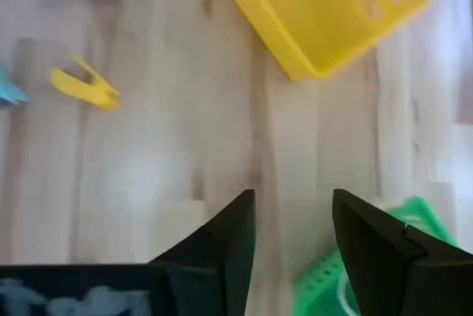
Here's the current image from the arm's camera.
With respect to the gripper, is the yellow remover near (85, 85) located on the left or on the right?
For the yellow remover near (85, 85), it's left.
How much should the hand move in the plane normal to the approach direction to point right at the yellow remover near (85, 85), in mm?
It's 134mm to the left and 34mm up in the gripper's frame.
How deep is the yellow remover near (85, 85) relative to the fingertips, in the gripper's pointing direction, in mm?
The yellow remover near (85, 85) is 94mm ahead.
